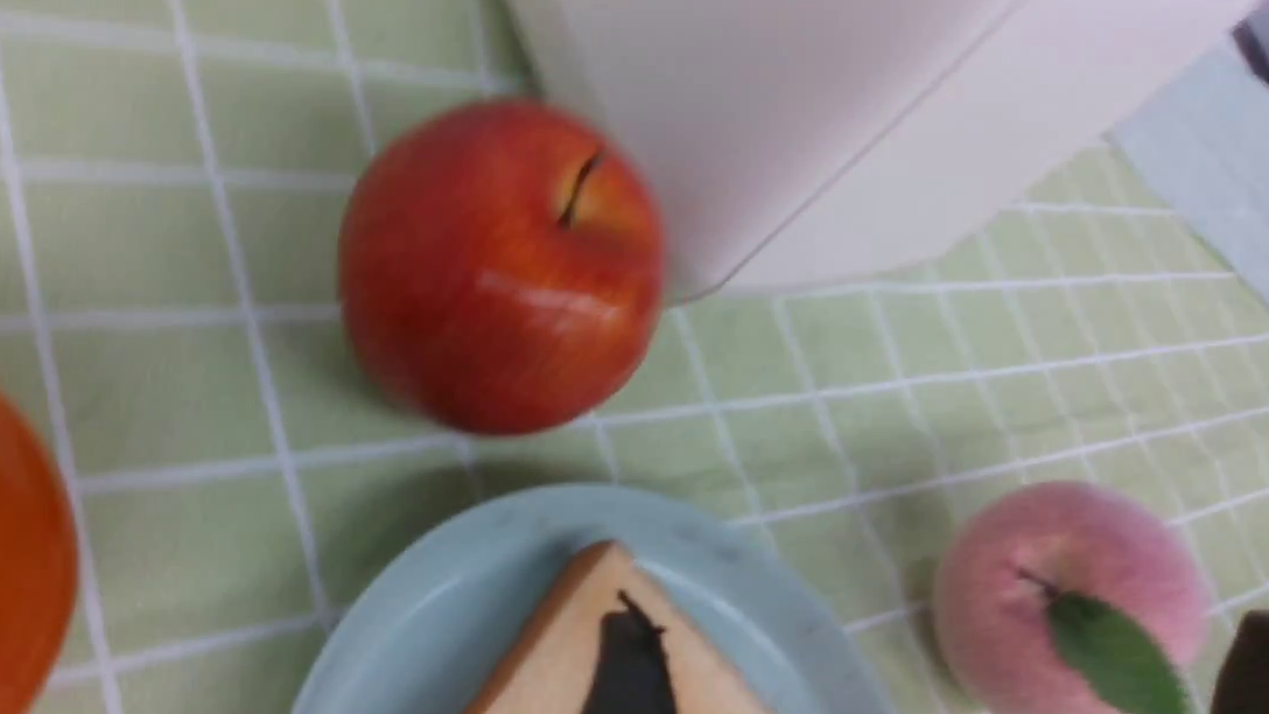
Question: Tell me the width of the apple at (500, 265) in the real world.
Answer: 7.6 cm wide.

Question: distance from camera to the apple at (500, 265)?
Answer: Depth: 22.4 cm.

